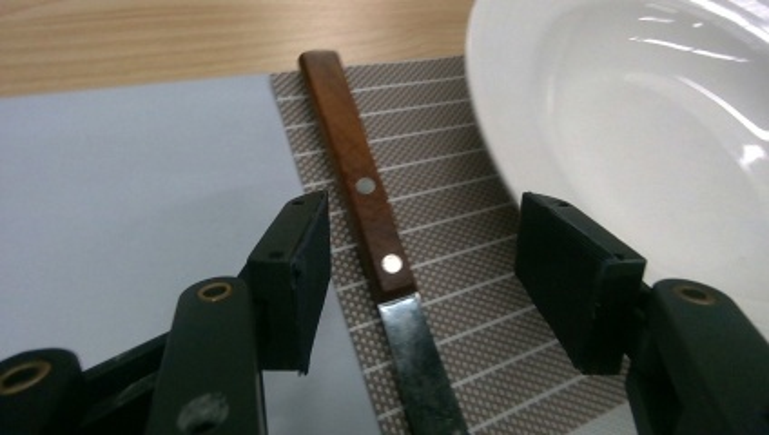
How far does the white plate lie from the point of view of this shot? Somewhere near 18.5 centimetres.
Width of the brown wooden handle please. 1.3 centimetres
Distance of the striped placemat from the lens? I'd estimate 12.2 centimetres.
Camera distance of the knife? 11.3 centimetres.
